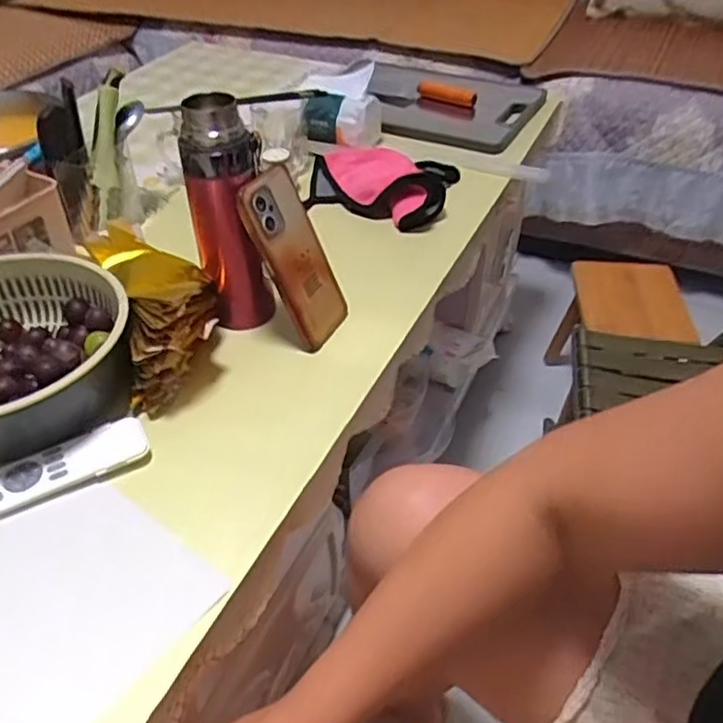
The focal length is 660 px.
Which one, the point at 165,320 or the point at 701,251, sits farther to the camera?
the point at 701,251

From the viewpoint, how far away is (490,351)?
1141 millimetres

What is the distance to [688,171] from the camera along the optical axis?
53.90 inches

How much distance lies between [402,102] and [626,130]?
56.2 centimetres

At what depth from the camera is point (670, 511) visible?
33.1 centimetres

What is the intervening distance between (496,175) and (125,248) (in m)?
0.53

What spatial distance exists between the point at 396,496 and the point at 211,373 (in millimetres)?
213

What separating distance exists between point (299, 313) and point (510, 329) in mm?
961

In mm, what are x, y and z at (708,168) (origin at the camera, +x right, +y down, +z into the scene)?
(699, -388, 1362)

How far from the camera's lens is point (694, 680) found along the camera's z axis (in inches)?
17.38

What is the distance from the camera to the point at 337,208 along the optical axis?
0.85m

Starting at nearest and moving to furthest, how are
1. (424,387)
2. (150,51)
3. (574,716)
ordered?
(574,716) → (424,387) → (150,51)

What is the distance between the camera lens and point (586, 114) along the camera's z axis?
54.62 inches

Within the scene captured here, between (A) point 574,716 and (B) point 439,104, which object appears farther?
(B) point 439,104

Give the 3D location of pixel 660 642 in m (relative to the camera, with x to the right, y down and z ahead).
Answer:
(0.203, 0.191, 0.448)

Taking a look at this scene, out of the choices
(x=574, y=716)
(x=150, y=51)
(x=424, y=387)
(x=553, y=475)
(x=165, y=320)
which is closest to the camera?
(x=553, y=475)

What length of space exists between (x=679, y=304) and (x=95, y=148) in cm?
138.6

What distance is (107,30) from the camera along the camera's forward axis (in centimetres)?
171.8

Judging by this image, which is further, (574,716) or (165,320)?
(165,320)

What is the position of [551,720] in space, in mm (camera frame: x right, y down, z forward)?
(137, 258, 471)

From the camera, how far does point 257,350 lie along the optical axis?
64.1 centimetres

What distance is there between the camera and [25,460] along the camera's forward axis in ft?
1.72

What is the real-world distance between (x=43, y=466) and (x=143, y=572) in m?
0.12
